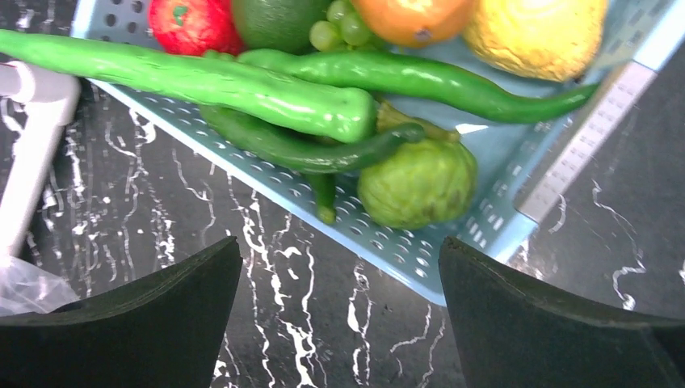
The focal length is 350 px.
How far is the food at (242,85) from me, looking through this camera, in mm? 192 millimetres
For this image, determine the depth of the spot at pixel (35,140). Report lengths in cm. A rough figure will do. 33 centimetres
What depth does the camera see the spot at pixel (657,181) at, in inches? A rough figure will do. 9 inches
